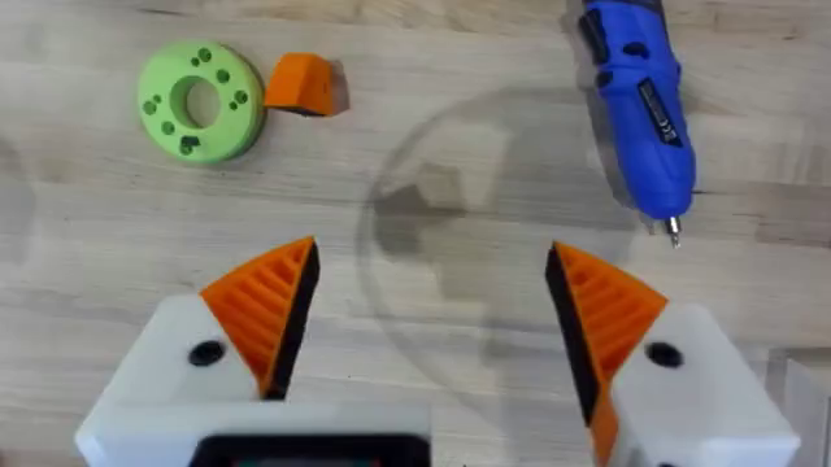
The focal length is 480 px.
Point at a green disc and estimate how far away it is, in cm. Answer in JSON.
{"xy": [188, 62], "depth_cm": 34.2}
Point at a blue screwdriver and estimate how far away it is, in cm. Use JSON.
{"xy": [621, 25], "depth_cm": 30.8}
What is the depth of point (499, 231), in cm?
37.2
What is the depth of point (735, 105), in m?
0.35
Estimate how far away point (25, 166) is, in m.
0.38
